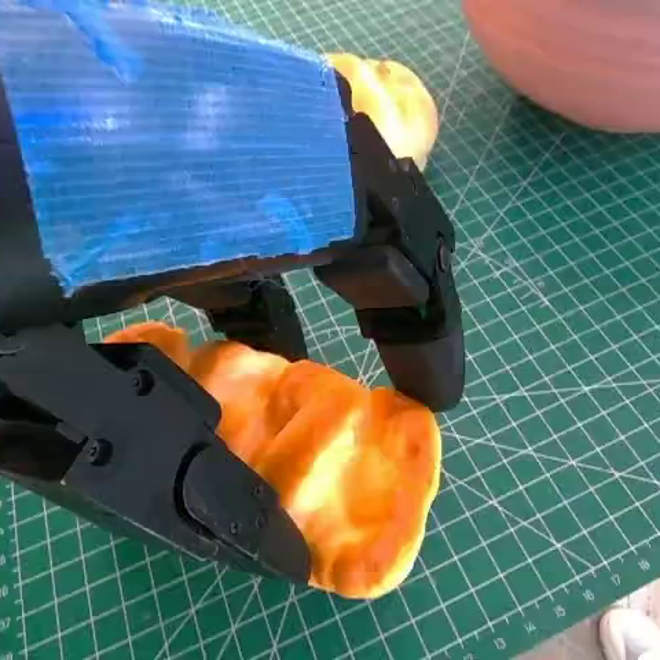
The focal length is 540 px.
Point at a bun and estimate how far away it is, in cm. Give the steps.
Pixel: (392, 103)
Edge pixels: (352, 54), (433, 146)
Size in pixels = √((433 - 352)² + (146 - 54)²) = 123 px
Actual size ≈ 5.2 cm
Distance from the camera = focal length · actual size / size in pixels = 540 · 5.2 / 123 = 22.8 cm
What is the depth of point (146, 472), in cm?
7.9
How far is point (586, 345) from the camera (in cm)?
19.6
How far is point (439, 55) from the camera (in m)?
0.30
